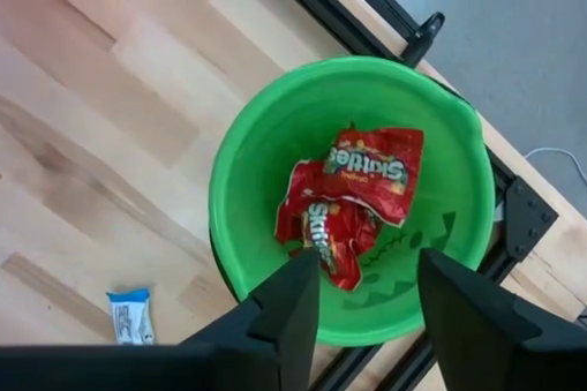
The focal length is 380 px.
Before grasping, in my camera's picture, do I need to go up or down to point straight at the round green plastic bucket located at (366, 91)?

up

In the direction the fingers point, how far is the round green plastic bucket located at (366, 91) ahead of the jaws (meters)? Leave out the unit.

0.153

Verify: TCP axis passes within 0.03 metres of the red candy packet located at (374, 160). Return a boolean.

True

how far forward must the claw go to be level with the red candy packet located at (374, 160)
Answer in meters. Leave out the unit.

0.162

